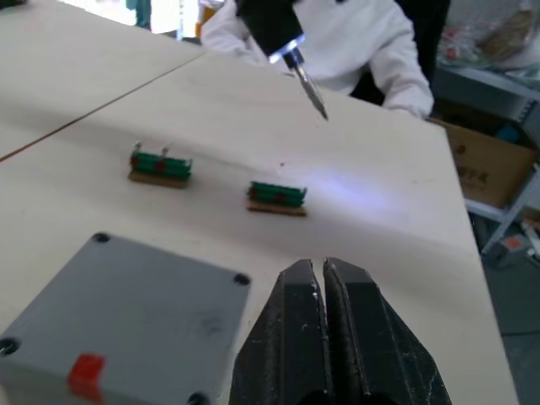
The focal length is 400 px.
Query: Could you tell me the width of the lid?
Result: 3.0 inches
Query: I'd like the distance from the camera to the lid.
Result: 6.0 inches
